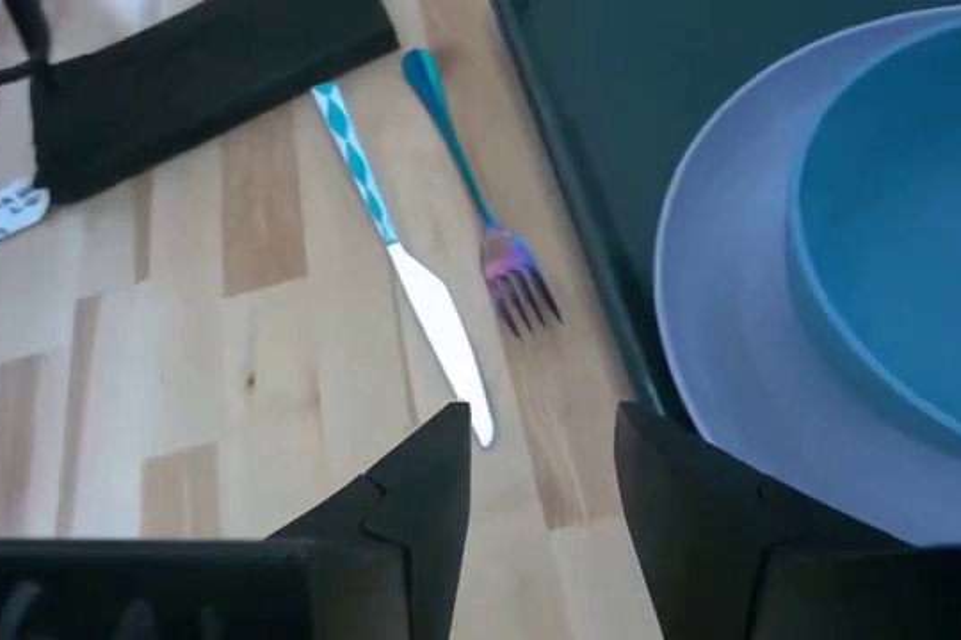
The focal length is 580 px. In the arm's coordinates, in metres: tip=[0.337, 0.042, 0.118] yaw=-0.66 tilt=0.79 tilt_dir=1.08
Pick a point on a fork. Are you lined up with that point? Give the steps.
Fork: at (484, 217)
Where the gripper would land if lowered straight down: (570, 505)
Offset right in the image ≈ -0.035 m
Offset up in the image ≈ 0.137 m
Image right, in the arm's axes = (cos(yaw), sin(yaw)) = (cos(-0.66), sin(-0.66)) = (0.790, -0.613)
Image up, in the arm's axes = (-sin(yaw), cos(yaw)) = (0.613, 0.790)
Move = offset right × image right + offset up × image up = -0.035 × (0.790, -0.613) + 0.137 × (0.613, 0.790) = (0.056, 0.130) m
Target = tip + move = (0.337, 0.042) + (0.056, 0.130) = (0.393, 0.172) m
Length of the move = √(0.056² + 0.130²) = 0.142 m
Lined up (within 0.02 m)? 0.142 ≥ 0.02, so no
